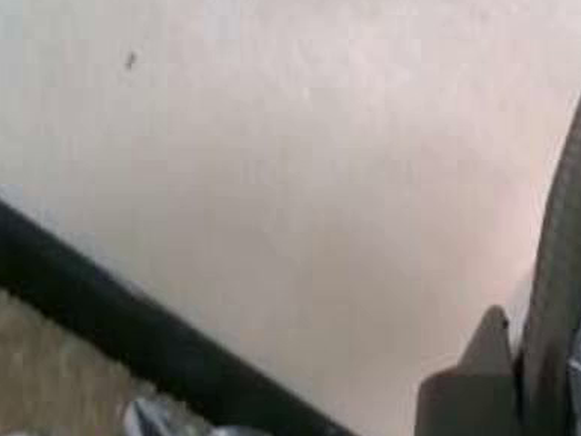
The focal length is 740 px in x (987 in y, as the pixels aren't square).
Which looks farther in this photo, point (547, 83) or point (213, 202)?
point (213, 202)

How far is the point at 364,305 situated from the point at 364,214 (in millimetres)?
50

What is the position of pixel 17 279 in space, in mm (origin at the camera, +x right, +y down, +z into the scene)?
(-158, 30, 485)

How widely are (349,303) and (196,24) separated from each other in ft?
0.461

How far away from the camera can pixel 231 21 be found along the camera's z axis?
35.7 centimetres

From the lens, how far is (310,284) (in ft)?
1.401

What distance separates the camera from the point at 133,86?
15.43 inches

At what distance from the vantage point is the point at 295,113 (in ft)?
1.221

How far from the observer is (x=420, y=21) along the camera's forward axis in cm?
32.7

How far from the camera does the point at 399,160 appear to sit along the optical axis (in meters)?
0.367

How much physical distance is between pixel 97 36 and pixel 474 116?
0.179 meters

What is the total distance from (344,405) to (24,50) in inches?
9.01

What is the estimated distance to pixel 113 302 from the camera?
18.75 inches

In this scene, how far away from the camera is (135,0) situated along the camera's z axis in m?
0.366

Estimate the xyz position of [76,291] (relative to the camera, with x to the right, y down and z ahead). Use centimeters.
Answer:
(-12.4, 3.5, 47.9)

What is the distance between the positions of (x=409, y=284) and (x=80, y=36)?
0.604 feet

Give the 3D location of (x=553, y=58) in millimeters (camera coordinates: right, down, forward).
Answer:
(114, -53, 316)

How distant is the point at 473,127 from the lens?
0.345 m

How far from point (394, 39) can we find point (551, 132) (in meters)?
0.079
